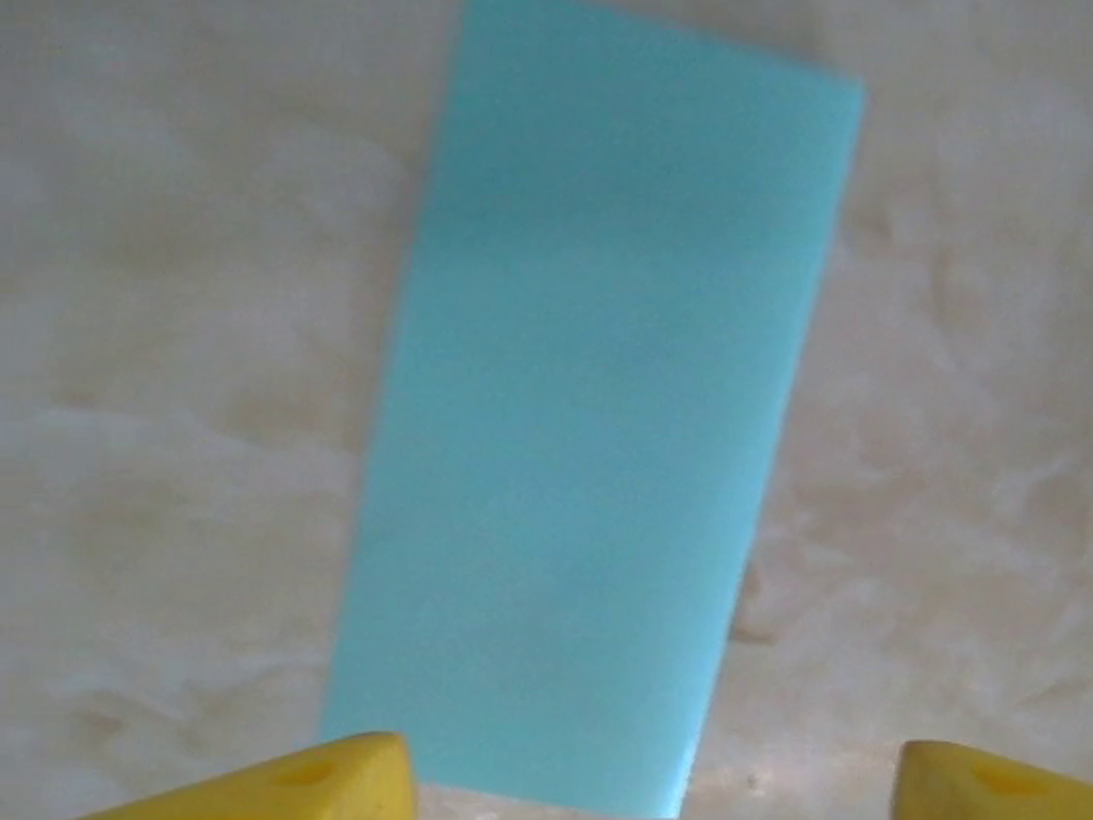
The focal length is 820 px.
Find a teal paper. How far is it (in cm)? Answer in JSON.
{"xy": [627, 228], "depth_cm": 19.8}
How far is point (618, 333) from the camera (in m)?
0.202
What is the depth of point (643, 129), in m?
0.195
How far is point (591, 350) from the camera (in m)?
0.201
